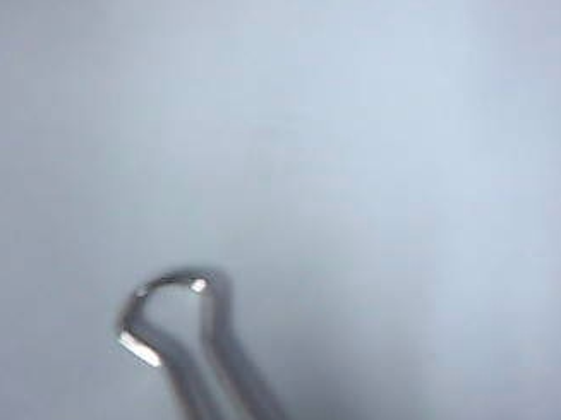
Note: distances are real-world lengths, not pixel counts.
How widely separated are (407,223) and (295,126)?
2.3 cm

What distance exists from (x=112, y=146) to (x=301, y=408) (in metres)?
0.047

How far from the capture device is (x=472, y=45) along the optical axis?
0.403ft

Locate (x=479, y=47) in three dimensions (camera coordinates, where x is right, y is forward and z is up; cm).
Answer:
(3.2, 12.3, 2.6)

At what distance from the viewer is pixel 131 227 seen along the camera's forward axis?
0.378ft

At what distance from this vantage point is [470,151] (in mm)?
118

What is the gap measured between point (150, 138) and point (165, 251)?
0.69 inches

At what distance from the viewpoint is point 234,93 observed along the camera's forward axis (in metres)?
0.120

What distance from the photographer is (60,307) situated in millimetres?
112

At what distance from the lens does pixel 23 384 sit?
0.110m

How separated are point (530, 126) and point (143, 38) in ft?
0.202

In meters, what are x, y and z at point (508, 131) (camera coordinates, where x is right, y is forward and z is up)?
(0.036, 0.119, 0.012)

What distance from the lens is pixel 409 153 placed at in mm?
118

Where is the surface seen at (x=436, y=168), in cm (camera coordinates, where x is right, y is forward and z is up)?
(2.4, 11.8, 0.6)

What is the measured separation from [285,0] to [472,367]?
0.064 m

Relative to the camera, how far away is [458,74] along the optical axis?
12.1 cm

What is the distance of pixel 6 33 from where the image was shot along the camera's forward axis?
0.122 m

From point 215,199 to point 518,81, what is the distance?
51 mm
